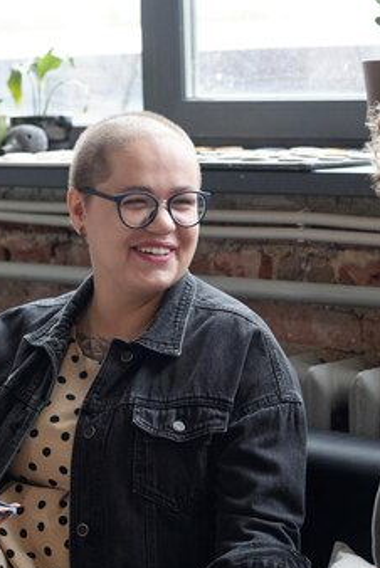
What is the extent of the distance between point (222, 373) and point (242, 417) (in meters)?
0.07

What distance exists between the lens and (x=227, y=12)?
3271 mm

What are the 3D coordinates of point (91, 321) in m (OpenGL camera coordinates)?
(-0.15, -0.06, -2.43)

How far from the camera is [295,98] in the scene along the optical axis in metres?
3.16

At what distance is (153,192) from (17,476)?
0.48 metres

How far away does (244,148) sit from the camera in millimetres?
3228

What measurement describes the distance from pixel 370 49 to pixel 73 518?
1203 mm

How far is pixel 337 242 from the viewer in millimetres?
2799

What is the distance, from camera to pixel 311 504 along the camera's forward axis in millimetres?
2402

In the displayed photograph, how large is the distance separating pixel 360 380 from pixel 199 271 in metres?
0.55

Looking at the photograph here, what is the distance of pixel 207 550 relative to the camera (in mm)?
2257

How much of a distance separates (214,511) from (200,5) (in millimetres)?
1404

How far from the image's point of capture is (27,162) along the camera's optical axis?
3271 mm

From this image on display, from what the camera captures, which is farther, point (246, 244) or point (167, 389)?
point (246, 244)

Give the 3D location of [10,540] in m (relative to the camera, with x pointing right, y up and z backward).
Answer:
(-0.26, -0.38, -2.32)

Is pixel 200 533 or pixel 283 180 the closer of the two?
pixel 200 533

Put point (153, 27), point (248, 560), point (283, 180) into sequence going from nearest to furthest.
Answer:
point (248, 560) → point (283, 180) → point (153, 27)

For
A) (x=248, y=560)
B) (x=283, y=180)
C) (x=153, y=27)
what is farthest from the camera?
(x=153, y=27)

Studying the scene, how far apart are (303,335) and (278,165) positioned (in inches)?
13.3

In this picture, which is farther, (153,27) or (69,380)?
(153,27)

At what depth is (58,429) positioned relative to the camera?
234 cm

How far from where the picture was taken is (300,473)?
223cm

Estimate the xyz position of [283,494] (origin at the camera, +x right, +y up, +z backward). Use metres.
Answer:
(0.13, -0.29, -2.19)
